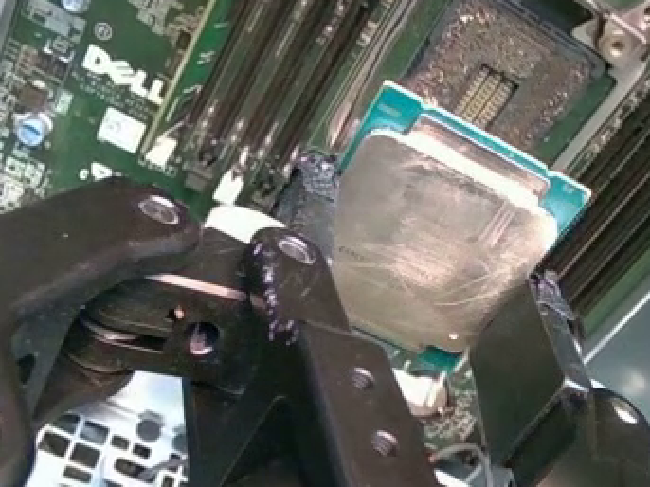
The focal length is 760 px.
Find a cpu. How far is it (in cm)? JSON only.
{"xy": [440, 228], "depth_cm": 14.2}
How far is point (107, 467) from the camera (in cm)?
31.3
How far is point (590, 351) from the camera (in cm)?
28.8
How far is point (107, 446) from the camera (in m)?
0.321
